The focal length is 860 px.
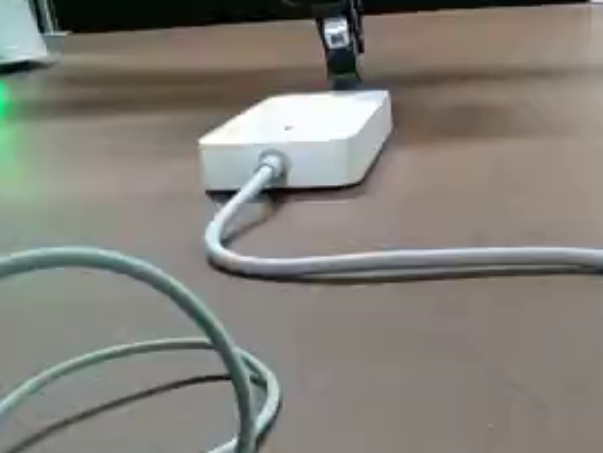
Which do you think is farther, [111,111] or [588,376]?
[111,111]

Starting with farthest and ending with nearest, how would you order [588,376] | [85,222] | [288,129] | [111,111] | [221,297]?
[111,111]
[288,129]
[85,222]
[221,297]
[588,376]

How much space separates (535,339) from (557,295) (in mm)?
39

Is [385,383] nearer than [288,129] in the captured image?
Yes

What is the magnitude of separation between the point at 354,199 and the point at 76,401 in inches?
8.41

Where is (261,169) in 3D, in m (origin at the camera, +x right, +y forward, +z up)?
(-0.018, 0.443, 0.028)

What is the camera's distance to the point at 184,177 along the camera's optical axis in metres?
0.528

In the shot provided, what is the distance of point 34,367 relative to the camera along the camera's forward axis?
11.34 inches

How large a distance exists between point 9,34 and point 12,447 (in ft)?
3.369

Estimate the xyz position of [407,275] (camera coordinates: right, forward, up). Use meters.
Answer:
(0.041, 0.329, -0.019)

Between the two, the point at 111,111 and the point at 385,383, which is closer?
the point at 385,383

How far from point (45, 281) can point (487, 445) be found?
8.70 inches

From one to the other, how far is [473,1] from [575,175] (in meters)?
1.357

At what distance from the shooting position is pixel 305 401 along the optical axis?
243mm

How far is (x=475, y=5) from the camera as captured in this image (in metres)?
1.727

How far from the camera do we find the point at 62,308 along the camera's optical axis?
33.5 cm

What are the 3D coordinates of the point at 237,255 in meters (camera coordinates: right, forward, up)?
(-0.024, 0.354, -0.012)

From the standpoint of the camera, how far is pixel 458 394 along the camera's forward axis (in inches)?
9.26

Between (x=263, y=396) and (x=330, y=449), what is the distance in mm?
38

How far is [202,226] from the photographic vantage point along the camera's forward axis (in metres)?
0.425

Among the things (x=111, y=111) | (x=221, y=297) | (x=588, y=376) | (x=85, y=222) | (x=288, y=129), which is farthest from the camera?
(x=111, y=111)

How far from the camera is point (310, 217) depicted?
0.419 m

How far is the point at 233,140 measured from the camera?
18.54 inches
